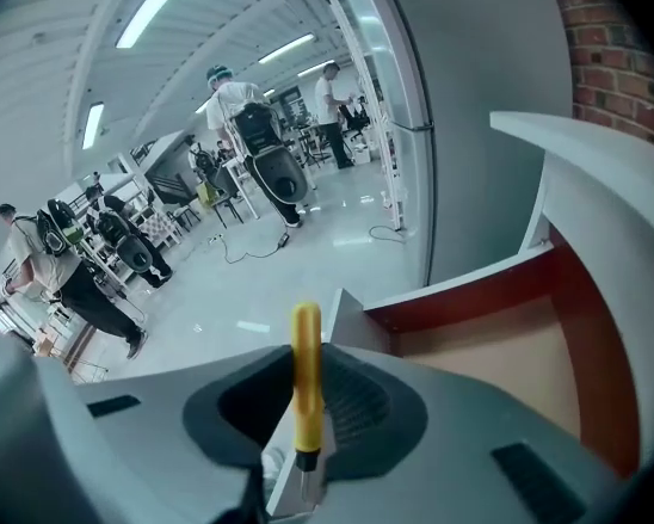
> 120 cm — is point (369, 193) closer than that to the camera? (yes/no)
No.
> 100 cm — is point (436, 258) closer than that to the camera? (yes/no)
Yes.
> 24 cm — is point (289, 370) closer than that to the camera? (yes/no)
Yes.
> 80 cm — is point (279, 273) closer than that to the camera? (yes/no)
No.
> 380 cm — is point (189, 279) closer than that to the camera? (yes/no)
Yes.
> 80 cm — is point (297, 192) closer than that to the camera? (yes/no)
No.
